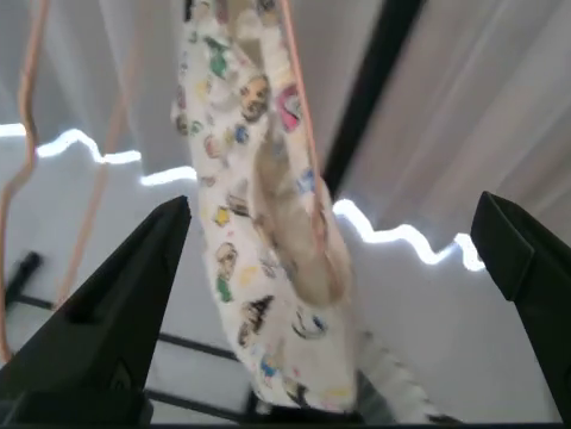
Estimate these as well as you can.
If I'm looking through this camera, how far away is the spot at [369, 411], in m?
Approximately 0.839 m.
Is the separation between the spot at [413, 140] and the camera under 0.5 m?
Nope.
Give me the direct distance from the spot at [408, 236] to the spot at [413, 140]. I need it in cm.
Approximately 45.7 cm.
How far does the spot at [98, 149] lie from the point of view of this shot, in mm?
Approximately 1277 mm.
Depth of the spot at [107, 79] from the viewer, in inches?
Approximately 41.1 in.
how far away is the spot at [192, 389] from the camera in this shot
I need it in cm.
Approximately 101.8 cm.
